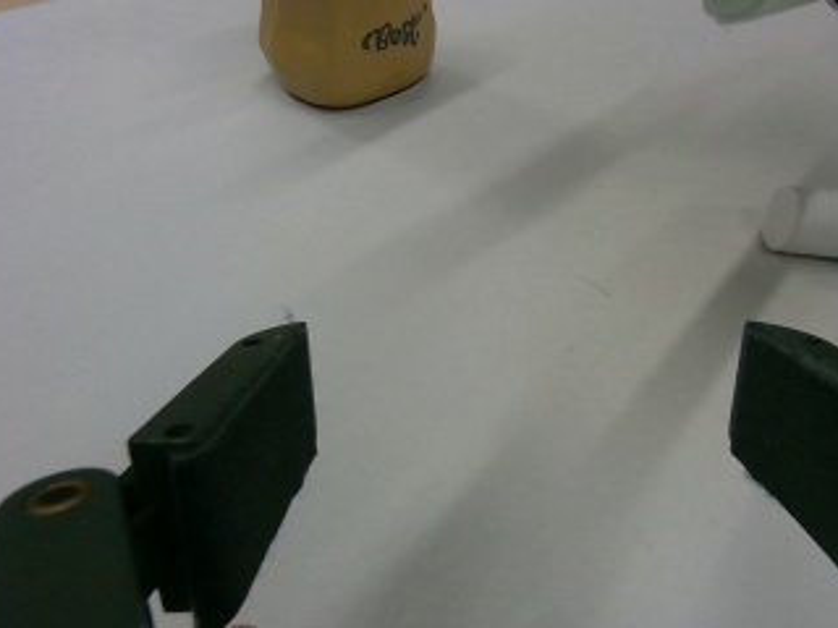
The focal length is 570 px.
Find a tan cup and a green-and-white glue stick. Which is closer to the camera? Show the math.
Tan cup: at (346, 45), depth ≈ 24.4 cm
Green-and-white glue stick: at (823, 223), depth ≈ 20.9 cm
Comparison: 20.9 < 24.4
Closer to the camera: green-and-white glue stick
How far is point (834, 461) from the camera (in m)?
0.077
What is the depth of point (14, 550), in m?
0.052
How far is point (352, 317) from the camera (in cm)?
18.8
